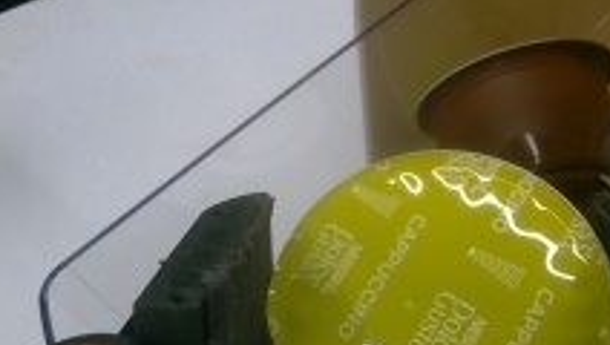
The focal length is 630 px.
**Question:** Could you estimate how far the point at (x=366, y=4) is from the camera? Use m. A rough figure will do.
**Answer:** around 0.14 meters

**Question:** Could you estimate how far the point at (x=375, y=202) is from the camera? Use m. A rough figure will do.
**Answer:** around 0.09 meters

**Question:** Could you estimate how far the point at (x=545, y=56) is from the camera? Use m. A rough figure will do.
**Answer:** around 0.14 meters

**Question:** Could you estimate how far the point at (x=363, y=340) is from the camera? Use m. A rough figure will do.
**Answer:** around 0.09 meters

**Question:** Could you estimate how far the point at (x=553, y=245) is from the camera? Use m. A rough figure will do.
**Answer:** around 0.09 meters

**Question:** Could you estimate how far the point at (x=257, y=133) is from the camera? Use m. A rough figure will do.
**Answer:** around 0.36 meters

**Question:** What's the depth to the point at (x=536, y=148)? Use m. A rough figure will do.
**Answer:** around 0.14 meters

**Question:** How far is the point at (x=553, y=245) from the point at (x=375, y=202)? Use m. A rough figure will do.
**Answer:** around 0.03 meters

